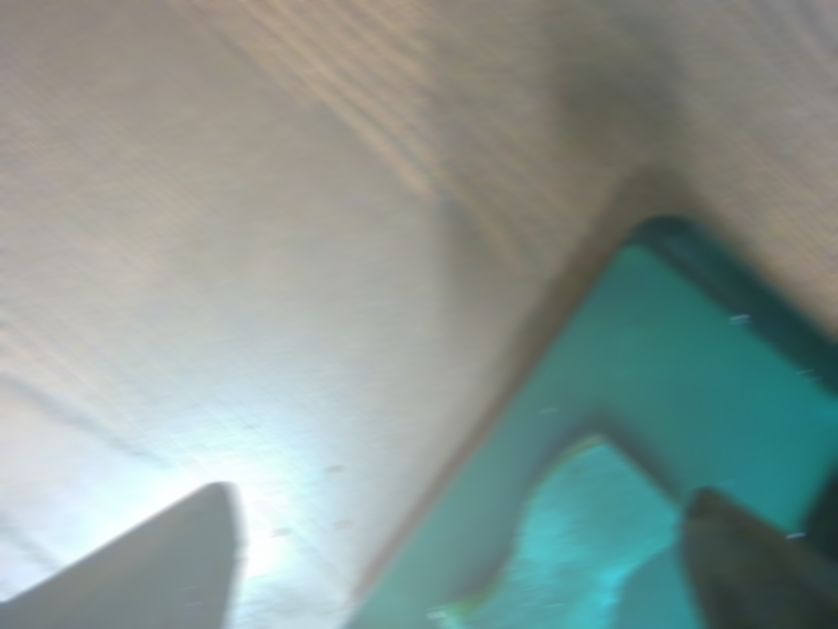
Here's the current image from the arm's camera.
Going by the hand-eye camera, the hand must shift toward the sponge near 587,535 down.
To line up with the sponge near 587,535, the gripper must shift right.
